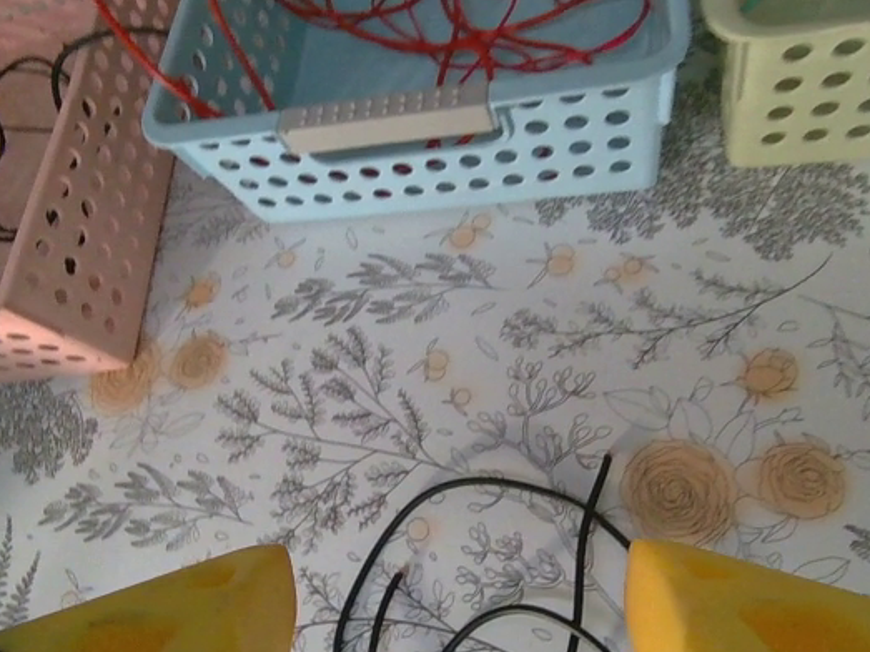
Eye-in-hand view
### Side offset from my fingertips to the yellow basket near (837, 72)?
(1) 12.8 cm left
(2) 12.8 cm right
2

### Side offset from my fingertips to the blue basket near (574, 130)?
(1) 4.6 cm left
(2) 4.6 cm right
2

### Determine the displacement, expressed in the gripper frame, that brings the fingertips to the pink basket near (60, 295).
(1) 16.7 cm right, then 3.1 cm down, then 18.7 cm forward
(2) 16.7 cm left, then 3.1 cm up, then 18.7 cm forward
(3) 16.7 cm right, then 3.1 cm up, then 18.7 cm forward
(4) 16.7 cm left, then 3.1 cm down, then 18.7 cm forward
4

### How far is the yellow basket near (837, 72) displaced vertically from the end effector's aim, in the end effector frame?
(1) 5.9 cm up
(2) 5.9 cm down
1

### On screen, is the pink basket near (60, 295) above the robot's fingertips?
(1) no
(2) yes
2

